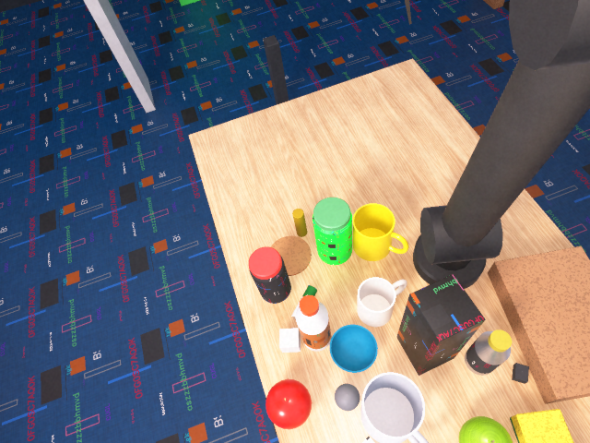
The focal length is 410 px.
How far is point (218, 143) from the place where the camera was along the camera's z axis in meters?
1.081

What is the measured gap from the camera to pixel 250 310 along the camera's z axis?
826 mm

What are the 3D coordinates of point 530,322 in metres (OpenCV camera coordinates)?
(0.399, 0.171, 0.702)

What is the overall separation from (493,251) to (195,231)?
55.45 inches

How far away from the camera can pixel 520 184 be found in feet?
1.660

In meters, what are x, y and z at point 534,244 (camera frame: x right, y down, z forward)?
(0.478, 0.045, 0.830)

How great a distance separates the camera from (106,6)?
1965 millimetres

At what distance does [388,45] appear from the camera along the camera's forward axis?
7.876 feet

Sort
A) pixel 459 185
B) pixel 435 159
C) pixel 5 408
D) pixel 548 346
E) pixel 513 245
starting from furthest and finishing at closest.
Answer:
pixel 5 408 → pixel 435 159 → pixel 513 245 → pixel 548 346 → pixel 459 185

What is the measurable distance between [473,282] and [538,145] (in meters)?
0.416

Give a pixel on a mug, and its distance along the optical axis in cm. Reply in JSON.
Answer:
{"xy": [374, 226], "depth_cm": 88.1}

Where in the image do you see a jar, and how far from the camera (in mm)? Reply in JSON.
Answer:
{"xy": [333, 230], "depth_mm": 738}

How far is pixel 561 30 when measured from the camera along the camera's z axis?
292 mm

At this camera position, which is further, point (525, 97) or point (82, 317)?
point (82, 317)

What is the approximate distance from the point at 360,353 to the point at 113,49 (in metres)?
1.913

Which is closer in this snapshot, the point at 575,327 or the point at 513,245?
the point at 575,327

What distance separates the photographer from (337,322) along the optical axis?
2.599 feet

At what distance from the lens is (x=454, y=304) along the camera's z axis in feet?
1.878

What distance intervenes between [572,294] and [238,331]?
116.5 centimetres

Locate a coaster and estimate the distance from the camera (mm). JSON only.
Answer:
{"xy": [293, 254], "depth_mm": 877}

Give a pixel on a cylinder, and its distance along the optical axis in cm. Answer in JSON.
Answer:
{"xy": [300, 222], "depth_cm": 85.2}
